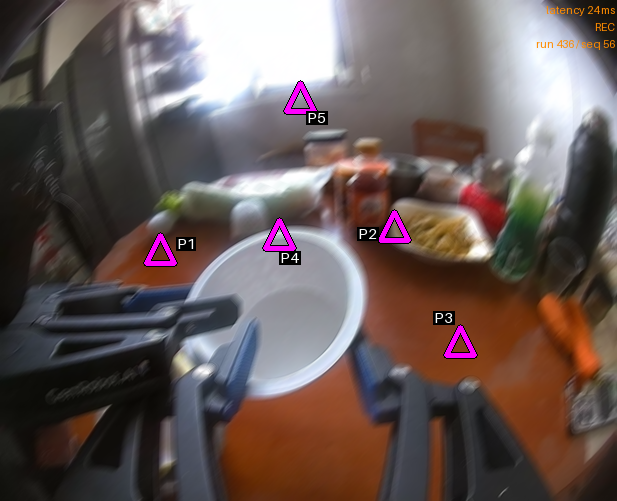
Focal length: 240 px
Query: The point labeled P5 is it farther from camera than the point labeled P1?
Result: Yep
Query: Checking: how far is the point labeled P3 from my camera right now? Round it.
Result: Roughly 21 centimetres
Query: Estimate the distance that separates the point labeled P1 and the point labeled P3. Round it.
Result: Roughly 53 centimetres
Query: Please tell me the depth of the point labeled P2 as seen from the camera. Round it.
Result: Roughly 35 centimetres
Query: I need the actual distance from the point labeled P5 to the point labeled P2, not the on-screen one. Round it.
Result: Roughly 116 centimetres
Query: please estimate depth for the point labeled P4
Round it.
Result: Roughly 16 centimetres
